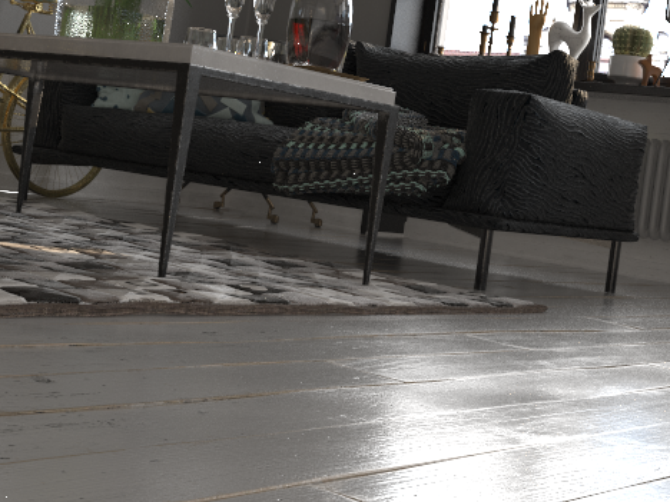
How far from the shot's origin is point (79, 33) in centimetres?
323

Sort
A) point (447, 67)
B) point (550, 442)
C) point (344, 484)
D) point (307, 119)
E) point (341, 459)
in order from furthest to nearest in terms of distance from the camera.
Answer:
point (307, 119) → point (447, 67) → point (550, 442) → point (341, 459) → point (344, 484)

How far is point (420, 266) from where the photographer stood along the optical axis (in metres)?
4.30

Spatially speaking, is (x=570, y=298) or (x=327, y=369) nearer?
(x=327, y=369)

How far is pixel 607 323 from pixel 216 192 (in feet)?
12.0

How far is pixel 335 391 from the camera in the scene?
171 cm

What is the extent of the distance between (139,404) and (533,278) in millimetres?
3124

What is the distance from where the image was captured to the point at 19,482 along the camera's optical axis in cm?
106

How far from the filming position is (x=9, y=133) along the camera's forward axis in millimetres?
5262

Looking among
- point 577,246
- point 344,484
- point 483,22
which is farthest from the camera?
point 483,22

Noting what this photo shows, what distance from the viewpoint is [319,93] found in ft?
9.52

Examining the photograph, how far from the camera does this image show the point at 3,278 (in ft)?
7.19

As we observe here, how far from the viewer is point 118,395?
1.48 meters

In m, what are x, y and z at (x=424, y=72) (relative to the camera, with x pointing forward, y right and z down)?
(4.44, 0.32, -0.63)

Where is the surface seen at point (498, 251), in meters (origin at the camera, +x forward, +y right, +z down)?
(5.85, 0.75, 0.00)

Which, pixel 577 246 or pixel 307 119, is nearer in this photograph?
pixel 307 119

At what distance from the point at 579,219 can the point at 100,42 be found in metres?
1.76

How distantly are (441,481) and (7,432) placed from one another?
0.43m

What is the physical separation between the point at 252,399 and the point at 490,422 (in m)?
0.30

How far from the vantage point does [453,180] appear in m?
3.82

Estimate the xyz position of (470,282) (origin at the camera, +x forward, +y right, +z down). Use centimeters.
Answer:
(391, 41, 9)

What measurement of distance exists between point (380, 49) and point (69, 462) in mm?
3706

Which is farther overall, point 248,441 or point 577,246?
point 577,246
